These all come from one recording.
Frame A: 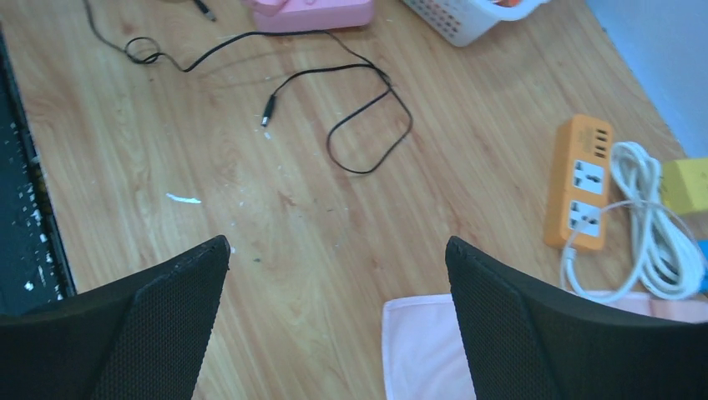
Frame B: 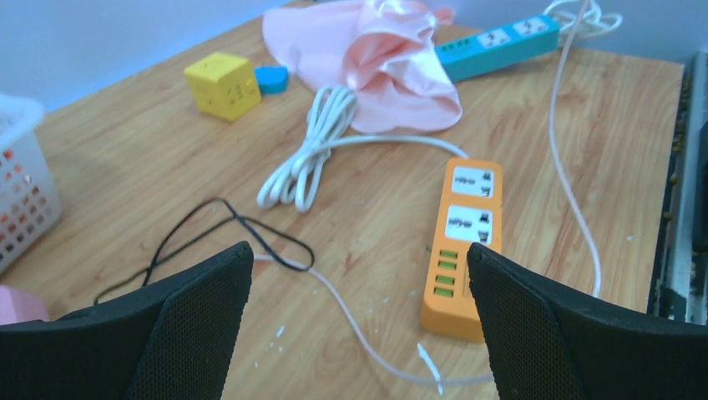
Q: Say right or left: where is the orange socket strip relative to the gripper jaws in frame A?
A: right
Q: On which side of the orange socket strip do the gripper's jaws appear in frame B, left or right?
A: left
